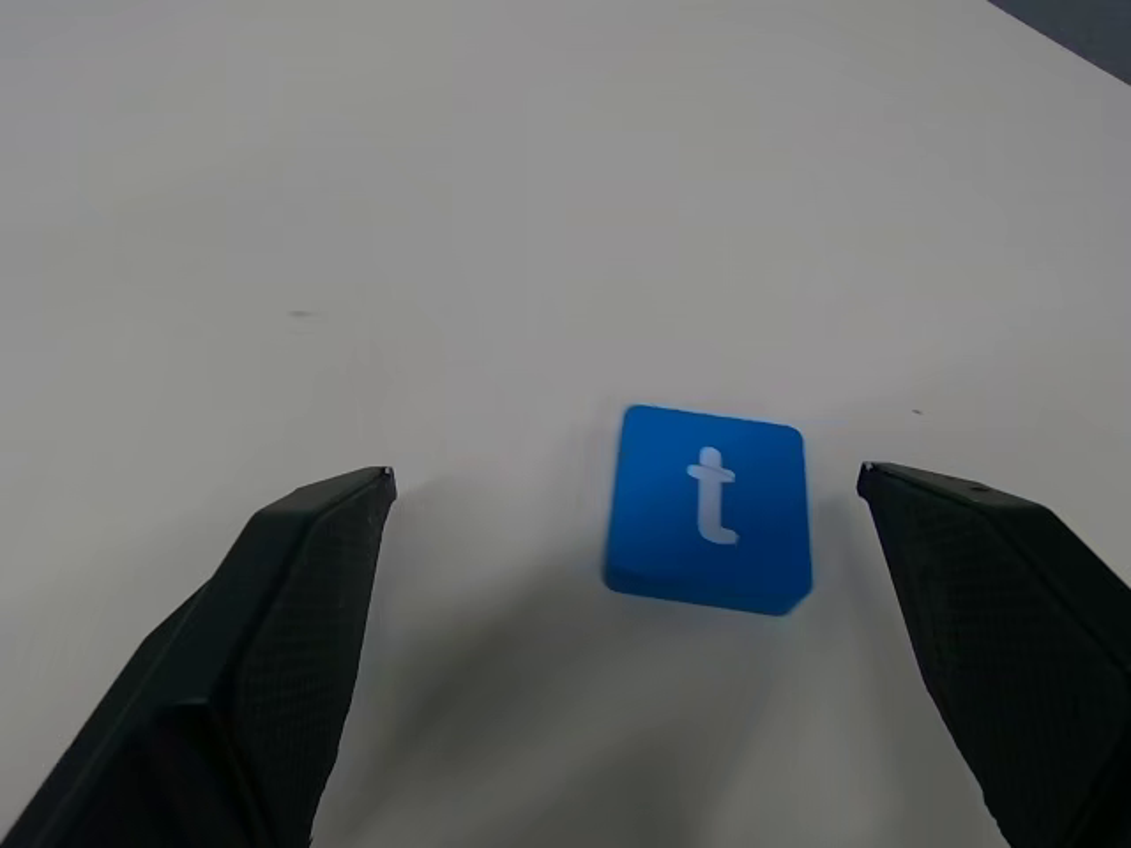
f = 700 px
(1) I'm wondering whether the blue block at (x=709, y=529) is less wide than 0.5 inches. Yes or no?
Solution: No.
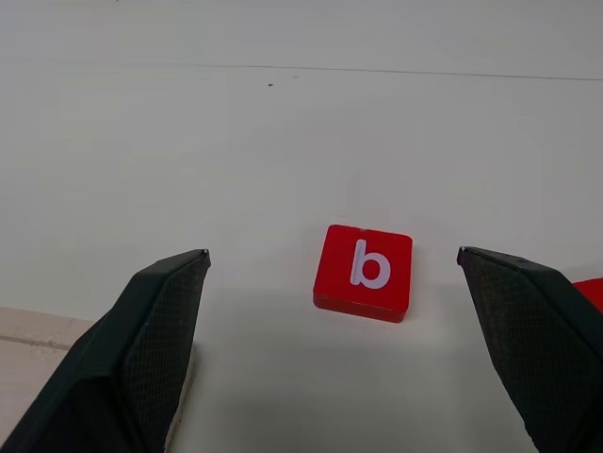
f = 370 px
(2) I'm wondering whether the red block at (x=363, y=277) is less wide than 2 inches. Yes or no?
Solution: Yes.
